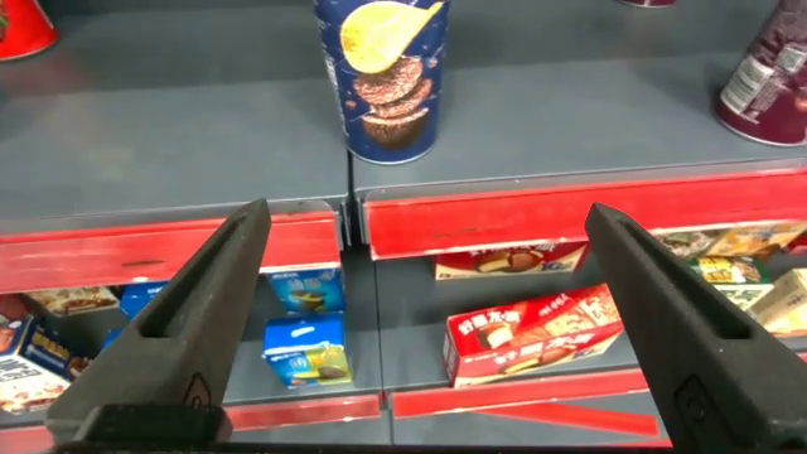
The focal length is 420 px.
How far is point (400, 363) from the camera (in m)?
0.580
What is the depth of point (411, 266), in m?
0.677
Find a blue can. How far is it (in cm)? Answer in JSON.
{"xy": [383, 76], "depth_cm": 22.7}
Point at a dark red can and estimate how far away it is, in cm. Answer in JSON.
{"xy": [769, 76], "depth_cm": 25.5}
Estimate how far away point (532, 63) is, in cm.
34.4
